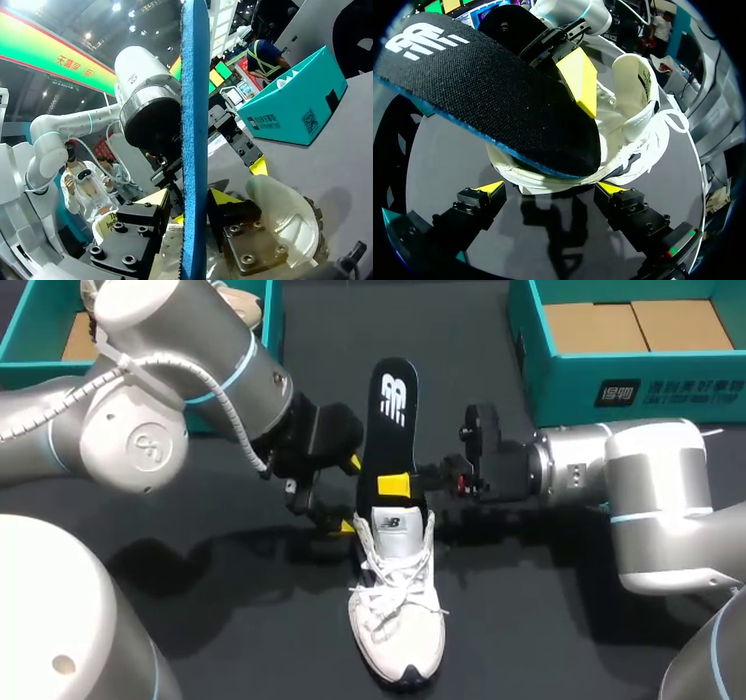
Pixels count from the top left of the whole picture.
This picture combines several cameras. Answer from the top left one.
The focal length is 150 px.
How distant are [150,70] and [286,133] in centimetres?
33.6

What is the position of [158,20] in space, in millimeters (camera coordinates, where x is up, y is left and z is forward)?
(4815, 1139, 4337)

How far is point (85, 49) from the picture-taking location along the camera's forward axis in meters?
3.809

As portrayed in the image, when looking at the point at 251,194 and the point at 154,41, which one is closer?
the point at 251,194

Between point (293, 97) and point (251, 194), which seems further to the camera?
point (293, 97)

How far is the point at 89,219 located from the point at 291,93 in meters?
1.496

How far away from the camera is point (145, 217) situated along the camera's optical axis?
7.5cm

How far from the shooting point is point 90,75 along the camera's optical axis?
15.457ft

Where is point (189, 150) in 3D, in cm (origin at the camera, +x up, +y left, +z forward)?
(-0.5, -0.1, 7.2)

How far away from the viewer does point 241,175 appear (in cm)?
37.9

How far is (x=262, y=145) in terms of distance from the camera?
0.450m

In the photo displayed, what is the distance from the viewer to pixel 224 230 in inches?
2.58

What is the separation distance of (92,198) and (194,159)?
1.316 meters

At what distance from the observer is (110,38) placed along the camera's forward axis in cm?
406.5

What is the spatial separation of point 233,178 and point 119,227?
383 millimetres

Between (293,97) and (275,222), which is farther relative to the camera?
(293,97)

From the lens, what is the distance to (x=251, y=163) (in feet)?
0.438
